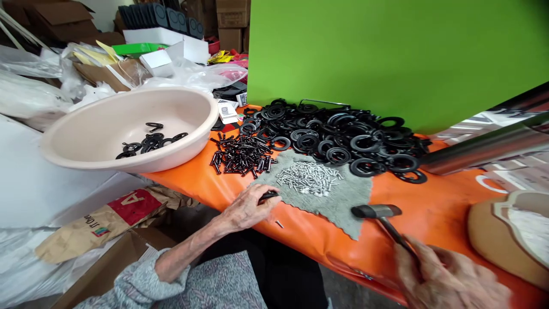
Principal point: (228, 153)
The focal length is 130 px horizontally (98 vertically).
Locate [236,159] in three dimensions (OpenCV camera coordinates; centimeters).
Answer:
(2.3, 2.0, 36.6)

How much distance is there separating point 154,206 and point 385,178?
2.736 feet

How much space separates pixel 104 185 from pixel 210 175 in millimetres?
611

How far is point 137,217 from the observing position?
1.892 feet

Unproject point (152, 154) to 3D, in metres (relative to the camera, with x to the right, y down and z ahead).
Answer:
(-0.135, 0.000, 0.238)

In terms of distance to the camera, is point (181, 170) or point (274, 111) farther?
point (274, 111)

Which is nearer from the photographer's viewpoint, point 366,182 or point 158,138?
point 366,182

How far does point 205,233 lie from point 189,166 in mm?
229

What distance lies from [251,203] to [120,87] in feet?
2.471

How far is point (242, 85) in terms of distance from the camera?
1.909 feet

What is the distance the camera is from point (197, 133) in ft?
0.899

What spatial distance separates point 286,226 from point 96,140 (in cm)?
63.2

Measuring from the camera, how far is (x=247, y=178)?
34.7 centimetres

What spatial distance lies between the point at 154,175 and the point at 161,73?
544mm

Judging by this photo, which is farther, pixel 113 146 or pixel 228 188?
pixel 113 146

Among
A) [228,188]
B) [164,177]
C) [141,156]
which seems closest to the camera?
[141,156]

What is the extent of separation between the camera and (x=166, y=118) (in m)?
0.517

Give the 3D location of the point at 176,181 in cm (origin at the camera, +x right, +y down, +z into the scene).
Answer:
(-13.9, 9.4, 35.8)

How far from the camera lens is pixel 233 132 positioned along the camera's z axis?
1.540ft

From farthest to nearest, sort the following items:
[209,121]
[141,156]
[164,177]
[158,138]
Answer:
1. [158,138]
2. [164,177]
3. [209,121]
4. [141,156]

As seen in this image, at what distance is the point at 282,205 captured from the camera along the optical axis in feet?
0.958

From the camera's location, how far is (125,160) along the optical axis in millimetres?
232

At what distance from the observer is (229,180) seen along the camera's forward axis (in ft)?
1.136
